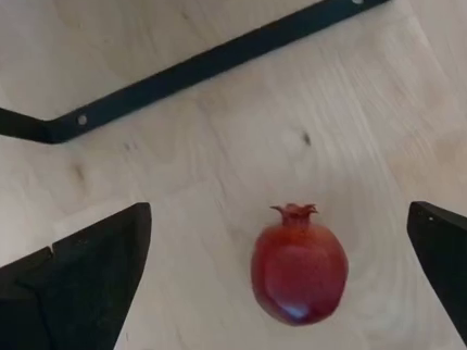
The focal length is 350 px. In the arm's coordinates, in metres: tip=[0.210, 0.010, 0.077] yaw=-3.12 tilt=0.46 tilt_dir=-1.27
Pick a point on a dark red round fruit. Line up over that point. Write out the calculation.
Dark red round fruit: pixel (299, 269)
Spot straight below the gripper: (284, 205)
Gap right in the image ≈ 0.006 m
Gap up in the image ≈ -0.026 m
Image right, in the arm's axes = (cos(yaw), sin(yaw)) = (cos(-3.12), sin(-3.12)) = (-1.000, -0.022)
Image up, in the arm's axes = (-sin(yaw), cos(yaw)) = (0.022, -1.000)
Move = gap right * image right + gap up * image up = 0.006 * (-1.000, -0.022) + (-0.026) * (0.022, -1.000) = (-0.007, 0.026) m
New position = tip + move = (0.210, 0.010) + (-0.007, 0.026) = (0.203, 0.036) m
Length of the move = sqrt((-0.007)^2 + 0.026^2) = 0.027 m
Lined up before the move (within 0.02 m)? 0.027 >= 0.02, so no
